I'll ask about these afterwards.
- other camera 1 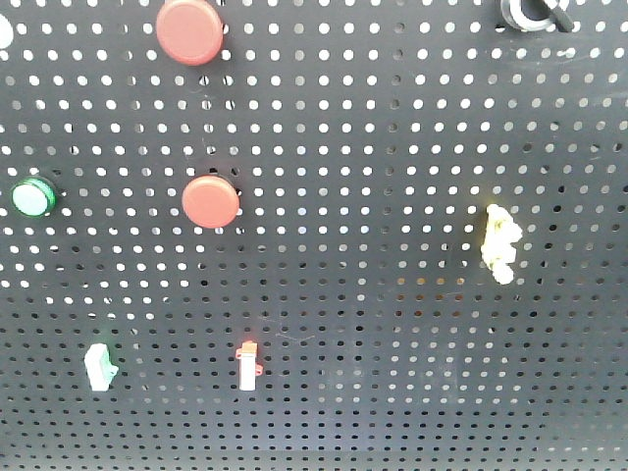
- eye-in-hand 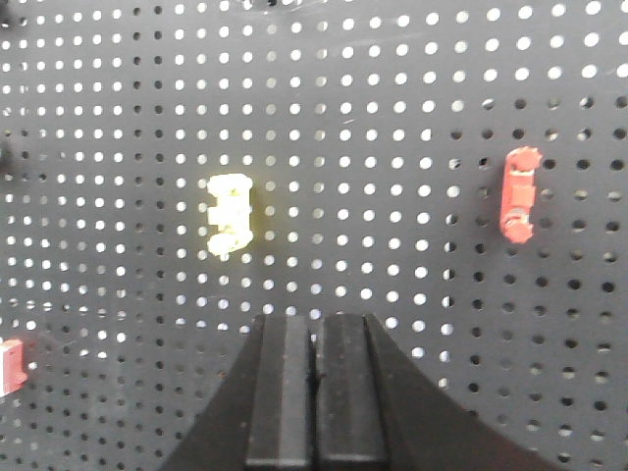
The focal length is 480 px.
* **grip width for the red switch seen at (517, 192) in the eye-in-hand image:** 0.018 m
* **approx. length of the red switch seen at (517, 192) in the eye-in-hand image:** 0.051 m
